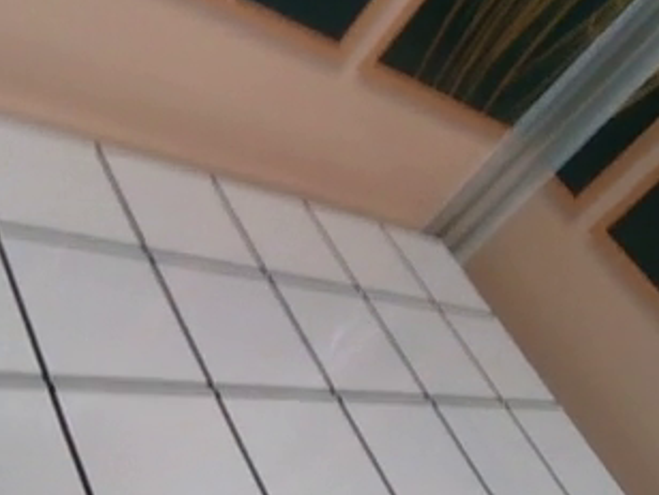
Q: How far into the scene is the surface at <270, 474>, counting from the camera?
1. 16 inches
2. 8 inches
A: 1
Q: I need the actual distance from the surface at <270, 474> to the surface at <568, 243>, not the on-screen one.
1. 19 inches
2. 12 inches
3. 8 inches
A: 1
Q: How far away does the surface at <311, 142> sit from the point where this was shot?
1. 13 inches
2. 28 inches
A: 2
Q: Could you estimate how much farther the surface at <649, 185> is from the camera than the surface at <73, 352>?
1. 4 inches
2. 10 inches
3. 16 inches
4. 6 inches
A: 3
Q: Can you estimate how far the surface at <369, 166> is from the surface at <422, 311>?
1. 3 inches
2. 6 inches
3. 2 inches
4. 11 inches
A: 2
Q: Find which of the surface at <422, 311> and the surface at <568, 243> lies farther from the camera.
1. the surface at <568, 243>
2. the surface at <422, 311>
A: 1
